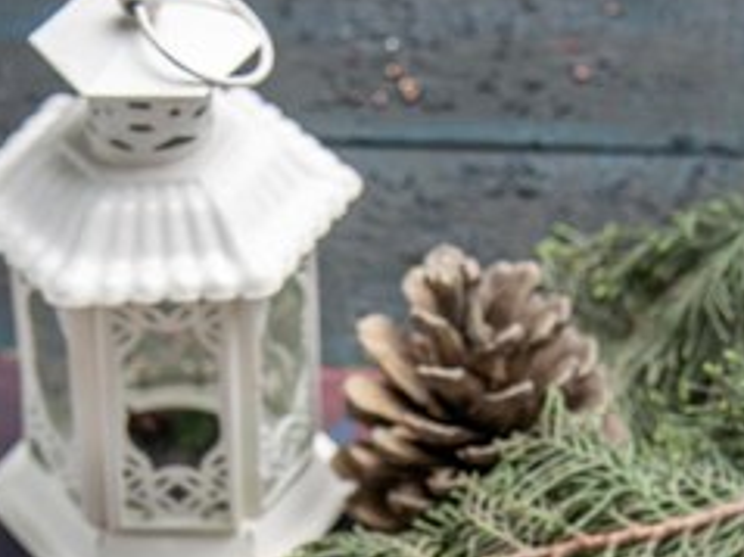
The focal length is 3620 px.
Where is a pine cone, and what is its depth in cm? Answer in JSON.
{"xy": [456, 381], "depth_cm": 113.6}
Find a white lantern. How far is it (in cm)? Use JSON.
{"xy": [163, 294], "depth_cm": 109.1}
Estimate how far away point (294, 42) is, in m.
1.398
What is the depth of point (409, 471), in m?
1.156
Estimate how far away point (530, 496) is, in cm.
112.5
